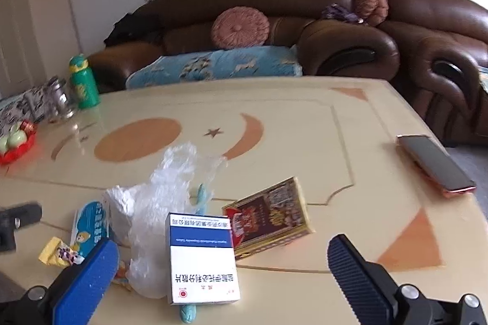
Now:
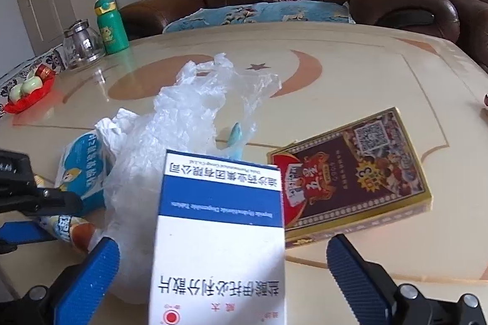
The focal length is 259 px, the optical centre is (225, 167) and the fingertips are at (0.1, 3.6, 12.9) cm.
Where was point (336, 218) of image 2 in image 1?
[260, 241]
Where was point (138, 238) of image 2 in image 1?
[156, 260]
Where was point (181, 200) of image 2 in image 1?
[180, 237]
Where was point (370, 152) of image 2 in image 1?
[277, 205]
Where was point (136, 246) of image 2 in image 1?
[155, 265]
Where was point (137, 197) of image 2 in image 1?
[152, 238]
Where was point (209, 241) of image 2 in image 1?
[196, 256]
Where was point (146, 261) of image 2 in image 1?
[163, 272]
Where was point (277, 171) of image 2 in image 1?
[228, 218]
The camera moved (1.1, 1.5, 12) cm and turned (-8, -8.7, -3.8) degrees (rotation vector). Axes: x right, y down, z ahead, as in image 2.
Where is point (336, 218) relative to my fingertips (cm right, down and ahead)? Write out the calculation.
In image 1: (260, 241)
Lens distortion: too large to triangulate
Estimated depth ~ 11.7 cm
Right of the camera ~ 5.5 cm
Down from the camera ~ 2.5 cm
From the fingertips = (right, down, depth) - fingertips = (5.5, 2.5, 11.7) - (0.1, 3.6, 12.9) = (5.4, -1.1, -1.2) cm
Would closing now pinch that exact spot? no
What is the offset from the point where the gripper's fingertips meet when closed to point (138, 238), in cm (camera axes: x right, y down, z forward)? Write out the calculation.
In image 1: (156, 260)
Lens distortion: small
Corrected for the turn = (156, 260) rotated by (8, 8.7, 3.8) degrees = (194, 216)
Shift in x = 194 - 138 = 56 px
Pixels from centre = 194 - 225 = -31 px
Depth = (focal length * move right - pixels from centre * move ahead) / shift = (259 * 1.1 - (-31) * 12) / 56 = (284.9 - (-372)) / 56 = 656.9 / 56 = 11.7 cm
Right of the camera ~ -4.2 cm
Down from the camera ~ 3.5 cm
From the fingertips = (right, down, depth) - fingertips = (-4.2, 3.5, 11.7) - (0.1, 3.6, 12.9) = (-4.3, -0.1, -1.2) cm
Would closing now pinch that exact spot? maybe
